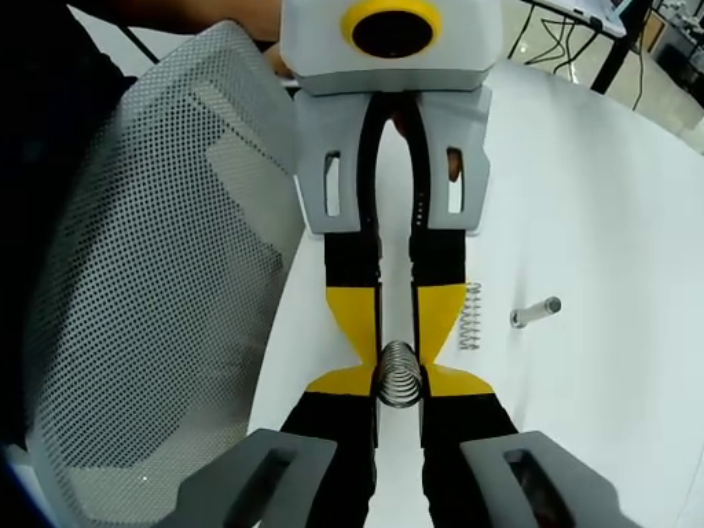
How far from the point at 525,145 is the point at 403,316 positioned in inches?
9.34

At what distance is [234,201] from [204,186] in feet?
0.11

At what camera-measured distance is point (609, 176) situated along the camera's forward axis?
0.24 metres

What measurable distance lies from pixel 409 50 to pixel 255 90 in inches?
7.07

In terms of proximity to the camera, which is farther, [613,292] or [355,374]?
[613,292]

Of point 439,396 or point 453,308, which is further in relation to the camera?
point 453,308

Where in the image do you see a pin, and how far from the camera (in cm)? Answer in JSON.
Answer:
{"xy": [535, 312], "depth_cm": 16.8}

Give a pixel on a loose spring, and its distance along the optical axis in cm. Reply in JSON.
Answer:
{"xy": [470, 316], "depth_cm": 21.1}

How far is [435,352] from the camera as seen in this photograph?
11.8cm

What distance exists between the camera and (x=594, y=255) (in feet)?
0.70

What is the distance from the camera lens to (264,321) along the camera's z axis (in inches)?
11.10

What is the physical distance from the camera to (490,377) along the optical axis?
0.634ft

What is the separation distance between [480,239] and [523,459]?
211 mm

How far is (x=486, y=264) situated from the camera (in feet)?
0.74

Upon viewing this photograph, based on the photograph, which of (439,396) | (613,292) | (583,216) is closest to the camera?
(439,396)

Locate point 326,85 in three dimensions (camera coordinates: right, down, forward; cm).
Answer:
(-1.1, -6.5, 9.3)

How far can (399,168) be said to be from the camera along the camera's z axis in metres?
0.27

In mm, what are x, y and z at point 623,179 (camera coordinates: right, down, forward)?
(342, -102, 238)

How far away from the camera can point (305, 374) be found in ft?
0.70
